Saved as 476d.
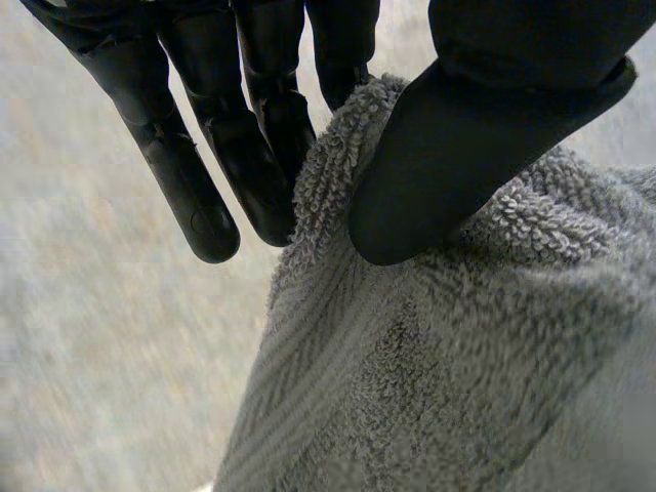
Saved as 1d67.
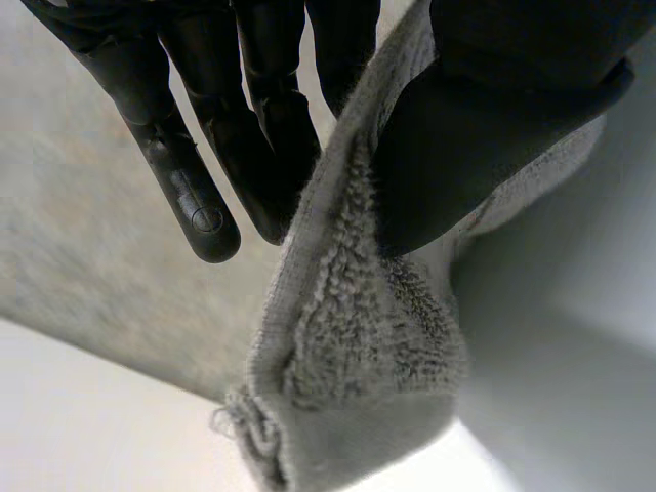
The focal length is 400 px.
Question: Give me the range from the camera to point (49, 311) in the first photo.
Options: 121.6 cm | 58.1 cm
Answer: 58.1 cm

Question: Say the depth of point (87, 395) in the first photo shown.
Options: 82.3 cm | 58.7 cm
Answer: 58.7 cm

